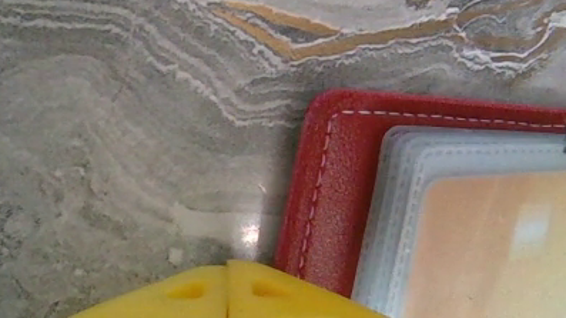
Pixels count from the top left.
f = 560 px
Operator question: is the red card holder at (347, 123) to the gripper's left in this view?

no

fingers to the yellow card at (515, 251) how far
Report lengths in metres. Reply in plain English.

Straight-line range from the fingertips to the yellow card at (515, 251): 0.052 metres.

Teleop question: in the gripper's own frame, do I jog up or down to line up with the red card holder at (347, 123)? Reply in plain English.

In the gripper's own frame, the vertical direction toward the red card holder at (347, 123) is up.

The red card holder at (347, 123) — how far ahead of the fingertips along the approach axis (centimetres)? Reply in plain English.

The fingertips would draw level with the red card holder at (347, 123) after a forward move of 1.1 centimetres.

